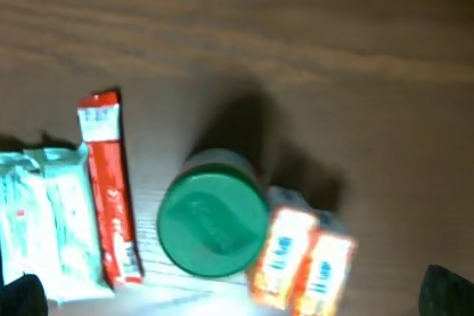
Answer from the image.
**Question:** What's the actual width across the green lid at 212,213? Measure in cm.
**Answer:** 6.2 centimetres

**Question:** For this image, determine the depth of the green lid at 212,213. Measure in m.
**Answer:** 0.209 metres

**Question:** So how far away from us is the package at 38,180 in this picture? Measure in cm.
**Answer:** 27.3 centimetres

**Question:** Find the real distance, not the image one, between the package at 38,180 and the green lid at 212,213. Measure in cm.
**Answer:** 14.8 centimetres

